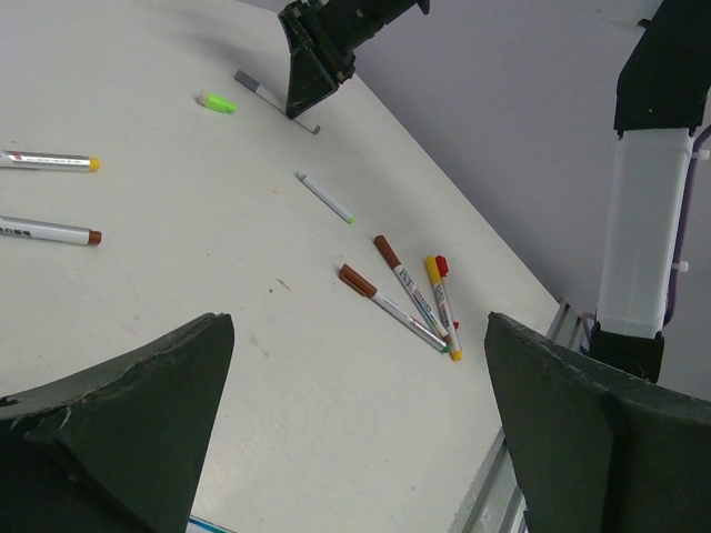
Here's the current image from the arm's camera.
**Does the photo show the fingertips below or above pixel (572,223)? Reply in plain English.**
The fingertips appear below pixel (572,223) in the photo.

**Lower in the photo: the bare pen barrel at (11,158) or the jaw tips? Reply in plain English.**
The jaw tips are lower in the photo.

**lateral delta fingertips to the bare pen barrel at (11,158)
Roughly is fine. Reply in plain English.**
Probably 0.23 m left.

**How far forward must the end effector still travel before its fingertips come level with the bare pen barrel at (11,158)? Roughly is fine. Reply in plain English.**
0.15 m ahead.

